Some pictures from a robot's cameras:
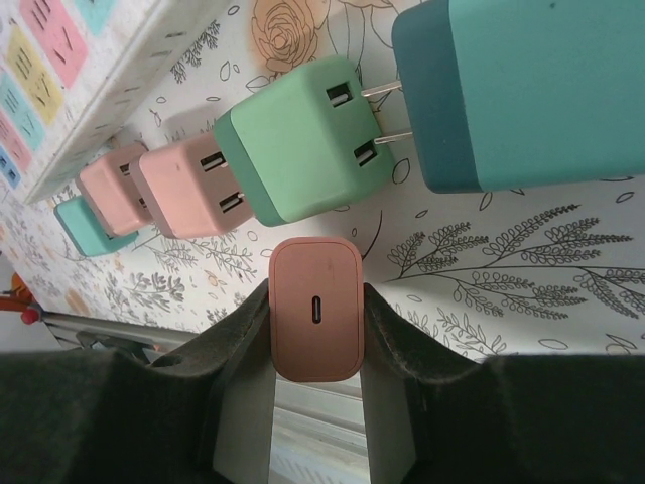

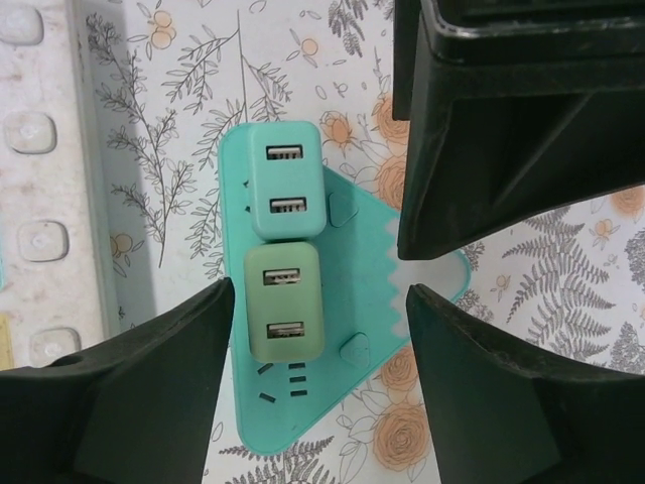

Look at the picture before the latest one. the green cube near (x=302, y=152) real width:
4.9 centimeters
